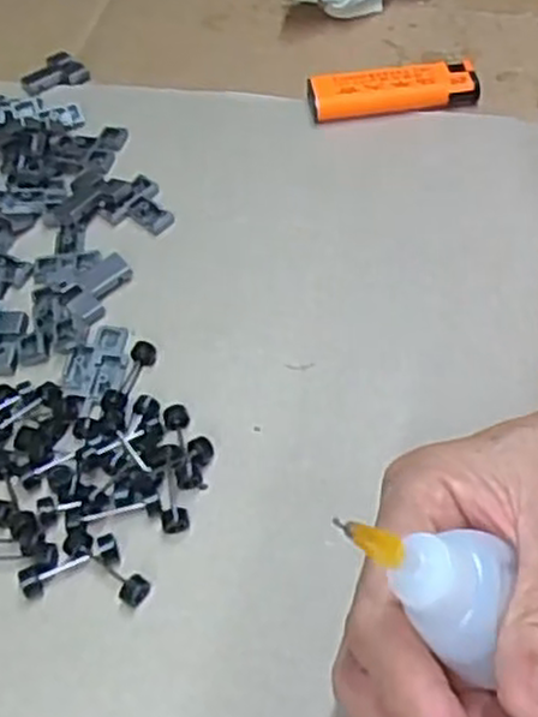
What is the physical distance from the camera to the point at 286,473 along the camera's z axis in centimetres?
30.9

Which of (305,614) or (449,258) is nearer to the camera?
(305,614)

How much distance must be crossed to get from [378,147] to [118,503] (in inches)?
7.86

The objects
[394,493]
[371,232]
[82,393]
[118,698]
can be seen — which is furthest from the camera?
[371,232]

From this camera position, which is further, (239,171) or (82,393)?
(239,171)

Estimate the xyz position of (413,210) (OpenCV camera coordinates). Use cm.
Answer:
(6.3, -6.5, 37.3)

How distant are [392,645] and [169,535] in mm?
109

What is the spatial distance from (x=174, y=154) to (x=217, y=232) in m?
0.050

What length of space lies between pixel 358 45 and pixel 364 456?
23.9 cm

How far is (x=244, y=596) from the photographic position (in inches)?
11.17

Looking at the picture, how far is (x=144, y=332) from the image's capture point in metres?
0.347

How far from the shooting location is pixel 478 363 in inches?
12.82

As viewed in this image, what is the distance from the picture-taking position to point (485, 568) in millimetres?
208

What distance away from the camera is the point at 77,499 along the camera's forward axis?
30.1 centimetres

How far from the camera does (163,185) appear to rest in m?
0.387

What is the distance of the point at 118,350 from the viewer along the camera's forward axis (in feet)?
1.115

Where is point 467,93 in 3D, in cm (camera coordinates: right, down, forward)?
(9.4, -12.6, 39.9)

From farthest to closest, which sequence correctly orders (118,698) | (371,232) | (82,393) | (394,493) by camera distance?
(371,232), (82,393), (118,698), (394,493)

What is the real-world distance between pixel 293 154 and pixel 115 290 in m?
0.105

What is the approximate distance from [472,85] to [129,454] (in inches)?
9.23

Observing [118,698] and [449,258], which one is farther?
[449,258]

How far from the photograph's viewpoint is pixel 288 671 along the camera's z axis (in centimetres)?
26.7

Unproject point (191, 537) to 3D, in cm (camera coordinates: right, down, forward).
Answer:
(-2.5, 5.8, 29.8)
